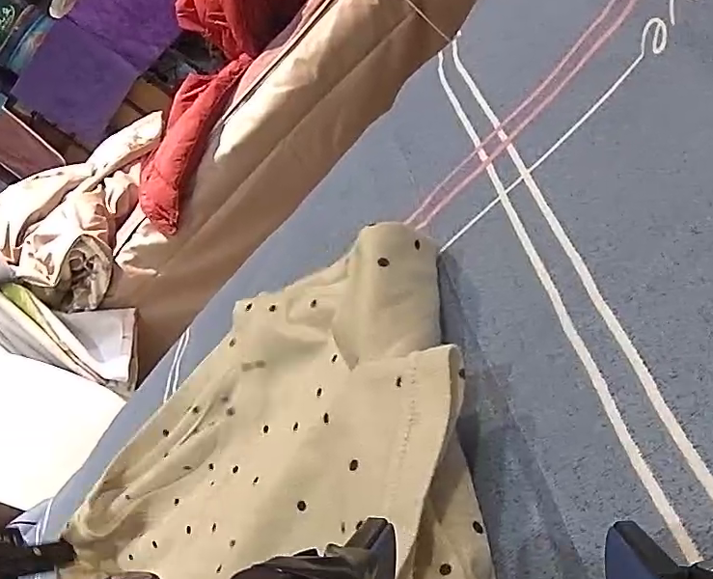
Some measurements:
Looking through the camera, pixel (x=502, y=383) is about 9.5 in away.
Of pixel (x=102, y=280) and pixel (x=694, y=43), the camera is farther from pixel (x=102, y=280).
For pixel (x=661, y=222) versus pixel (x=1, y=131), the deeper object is pixel (x=1, y=131).
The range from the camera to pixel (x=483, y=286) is 11.0 in.
